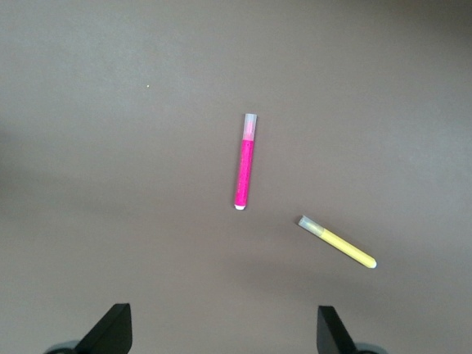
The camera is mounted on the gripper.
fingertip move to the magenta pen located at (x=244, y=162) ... Right 1 centimeter, up 8 centimeters, forward 29 centimeters.
